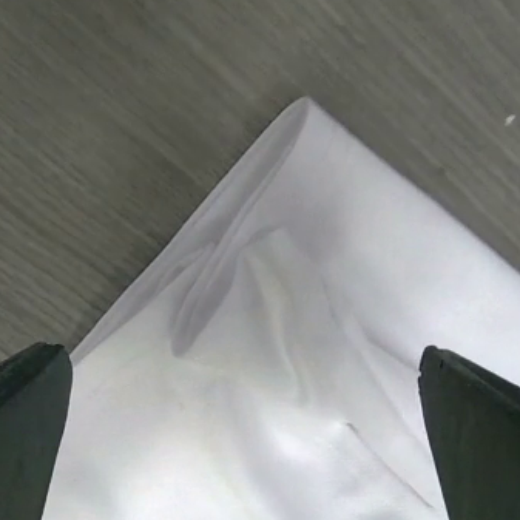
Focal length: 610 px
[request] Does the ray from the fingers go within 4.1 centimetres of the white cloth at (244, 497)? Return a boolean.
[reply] false
